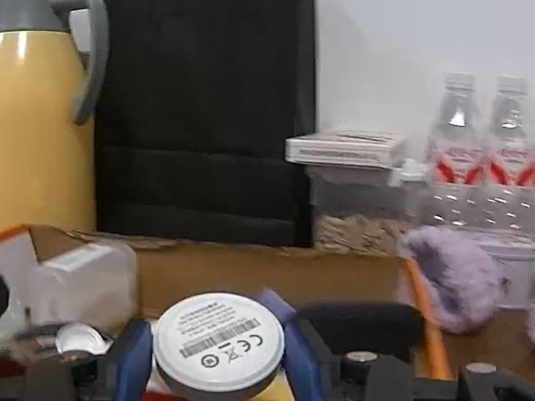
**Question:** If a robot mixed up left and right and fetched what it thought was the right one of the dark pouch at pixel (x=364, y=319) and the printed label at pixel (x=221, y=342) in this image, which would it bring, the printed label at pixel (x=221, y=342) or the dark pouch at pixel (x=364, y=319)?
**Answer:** the printed label

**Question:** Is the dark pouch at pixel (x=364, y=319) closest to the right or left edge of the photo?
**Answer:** right

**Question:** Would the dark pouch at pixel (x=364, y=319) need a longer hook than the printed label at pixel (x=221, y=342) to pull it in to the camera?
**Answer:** yes

